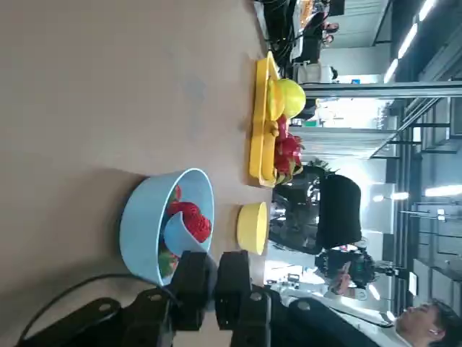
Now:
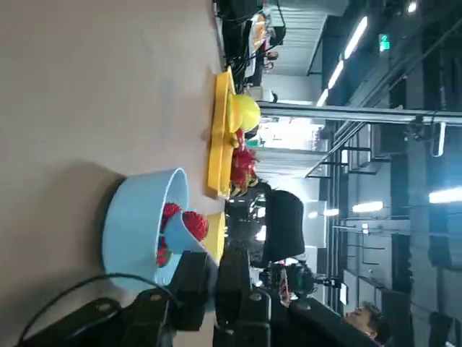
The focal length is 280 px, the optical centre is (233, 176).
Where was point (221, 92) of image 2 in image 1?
[262, 79]
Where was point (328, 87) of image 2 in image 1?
[397, 57]
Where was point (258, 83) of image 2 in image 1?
[315, 59]
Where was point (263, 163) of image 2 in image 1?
[322, 144]
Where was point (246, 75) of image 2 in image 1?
[292, 57]
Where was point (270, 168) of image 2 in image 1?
[329, 150]
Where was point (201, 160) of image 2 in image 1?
[239, 150]
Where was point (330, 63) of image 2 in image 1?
[402, 28]
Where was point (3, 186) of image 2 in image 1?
[24, 197]
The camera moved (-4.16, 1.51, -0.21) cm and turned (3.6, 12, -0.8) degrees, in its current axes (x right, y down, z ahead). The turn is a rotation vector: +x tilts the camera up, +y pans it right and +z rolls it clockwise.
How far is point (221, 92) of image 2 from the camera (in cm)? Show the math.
Match in image 1: (262, 79)
Lens distortion: small
Without the rotation = (262, 79) rotated by (-3.6, -12, 0.8) degrees = (204, 98)
Disparity in x = 204 - 221 = -17 px
Pixels from centre = 204 - 233 = -29 px
Depth = (focal length * move right - pixels from centre * move ahead) / disparity = (280 * (-4.16) - (-29) * (-0.21)) / (-17) = (-1164.8 - 6.09) / (-17) = -1170.89 / (-17) = 68.9 cm
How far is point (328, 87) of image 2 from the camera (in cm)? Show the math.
Match in image 1: (397, 57)
Lens distortion: small
Without the rotation = (397, 57) rotated by (-3.6, -12, 0.8) degrees = (325, 89)
Disparity in x = 325 - 328 = -3 px, too small to triangulate
Depth ≈ 601.5 cm
